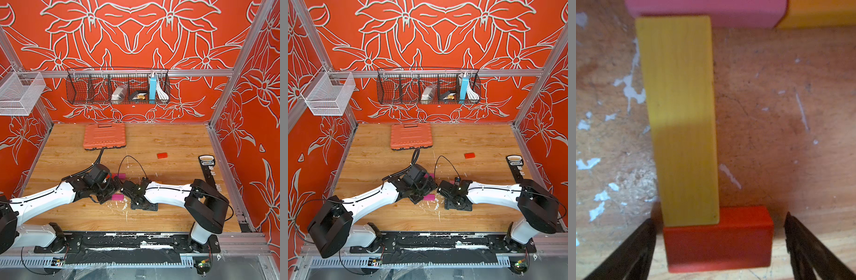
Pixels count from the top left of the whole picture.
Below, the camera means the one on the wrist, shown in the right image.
Report the depth value at the yellow block at pixel <680, 121>. (in inches)
=> 2.8 inches
For alignment with the orange block at pixel <835, 12>, would you move the gripper left or right?
=> right
Which one is less far from the gripper tips: the pink block at pixel <707, 9> or the red block at pixel <716, 240>?
=> the red block
The yellow block at pixel <680, 121> sideways from the fingers: how far, in inches?
=> 0.8 inches to the left
Distance the end effector must still advance to come level with the orange block at pixel <835, 12>, in inches?
=> 0.6 inches
